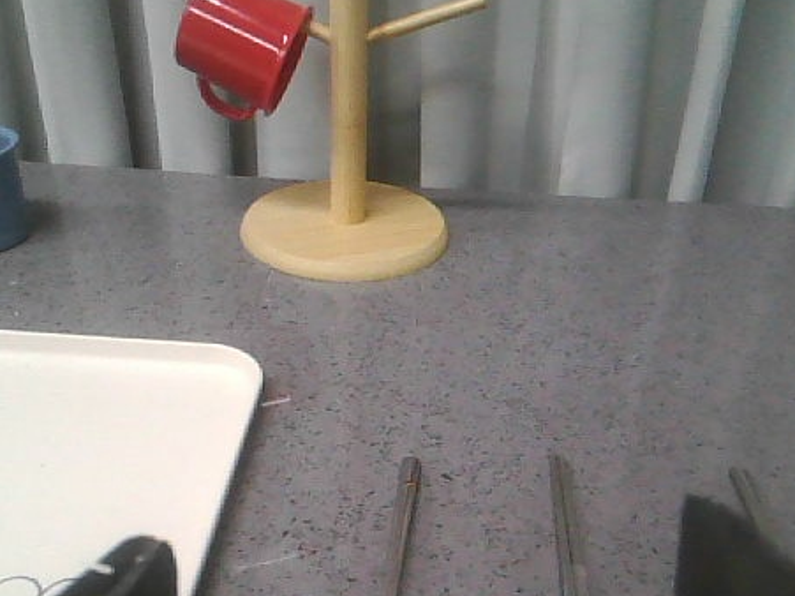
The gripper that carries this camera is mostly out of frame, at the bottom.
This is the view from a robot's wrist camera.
How much do the fingers need to go left or right to get in line with the spoon seen at (748,496) (meters)? Tell me briefly.
Roughly 0.152m right for the spoon seen at (748,496).
Determine if the end effector, advanced 0.2m along its pointing direction, would still be short of the spoon seen at (748,496). True or false?
True
